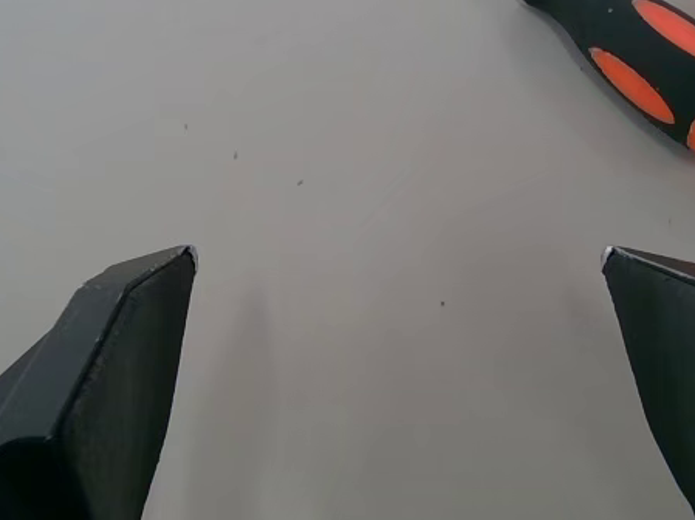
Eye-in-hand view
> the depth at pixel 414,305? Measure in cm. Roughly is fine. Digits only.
14
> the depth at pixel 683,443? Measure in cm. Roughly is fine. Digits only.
8
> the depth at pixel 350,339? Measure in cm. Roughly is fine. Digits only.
14
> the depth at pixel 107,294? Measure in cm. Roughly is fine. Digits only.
7
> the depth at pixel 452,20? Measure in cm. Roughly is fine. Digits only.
18
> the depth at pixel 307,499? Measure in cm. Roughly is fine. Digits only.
12
